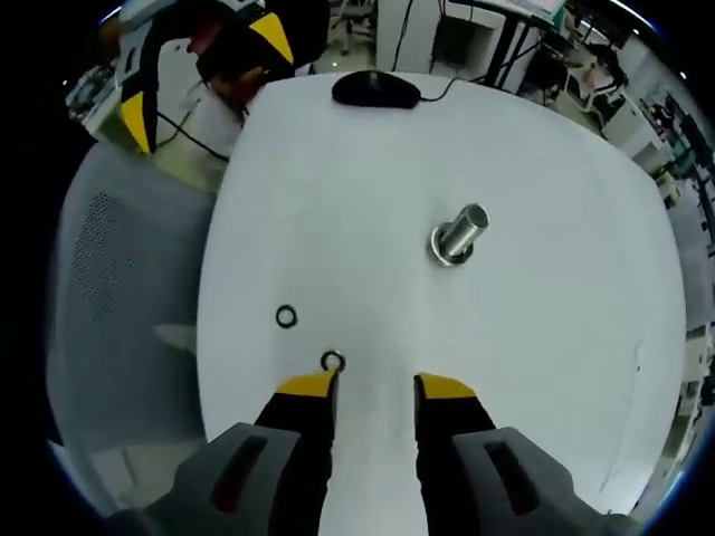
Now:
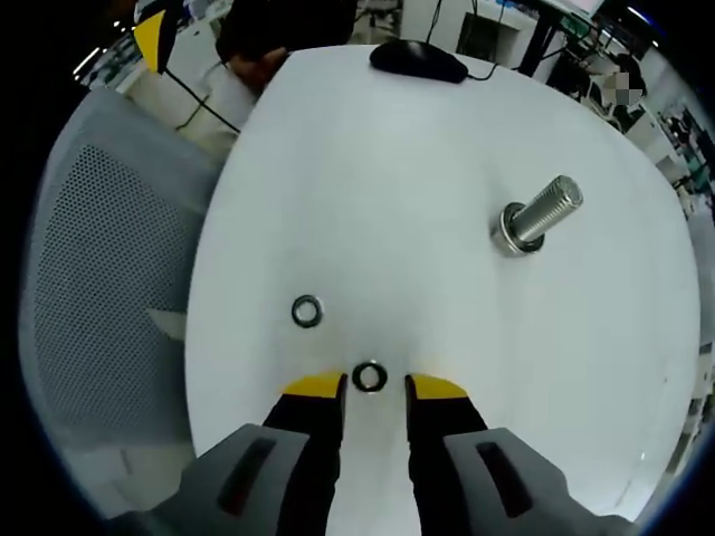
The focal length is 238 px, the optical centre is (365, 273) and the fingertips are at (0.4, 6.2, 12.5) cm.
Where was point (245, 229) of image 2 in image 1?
[237, 255]
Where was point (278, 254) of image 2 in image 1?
[264, 274]
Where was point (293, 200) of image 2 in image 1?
[272, 231]
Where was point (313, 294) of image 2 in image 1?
[290, 303]
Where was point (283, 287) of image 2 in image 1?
[269, 299]
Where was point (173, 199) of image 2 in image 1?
[176, 232]
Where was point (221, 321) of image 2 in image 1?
[226, 327]
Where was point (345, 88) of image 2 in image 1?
[311, 124]
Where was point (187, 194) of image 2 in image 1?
[186, 227]
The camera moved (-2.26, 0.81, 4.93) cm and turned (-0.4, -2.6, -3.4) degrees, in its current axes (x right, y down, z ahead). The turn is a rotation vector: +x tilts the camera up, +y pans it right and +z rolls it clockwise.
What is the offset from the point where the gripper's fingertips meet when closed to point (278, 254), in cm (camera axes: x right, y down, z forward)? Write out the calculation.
Same point in image 1: (264, 274)
Lens distortion: too large to triangulate
Estimated depth ≈ 14.4 cm
Right of the camera ≈ -5.5 cm
Down from the camera ≈ -1.2 cm
From the fingertips = (right, down, depth) - fingertips = (-5.5, -1.2, 14.4) - (0.4, 6.2, 12.5) = (-5.9, -7.4, 1.9) cm
Between the fingers? no
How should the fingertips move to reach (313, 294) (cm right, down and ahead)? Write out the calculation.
Same point in image 1: (290, 303)
Lens distortion: too large to triangulate
Estimated depth ≈ 13.7 cm
Right of the camera = (x - centre x) * depth / focal length = (313 - 365) * 13.7 / 238 = -3.0 cm
Down from the camera = (y - centre y) * depth / focal length = (294 - 273) * 13.7 / 238 = 1.2 cm
From the fingertips = (right, down, depth) - fingertips = (-3.0, 1.2, 13.7) - (0.4, 6.2, 12.5) = (-3.4, -5.0, 1.2) cm
Between the fingers? no
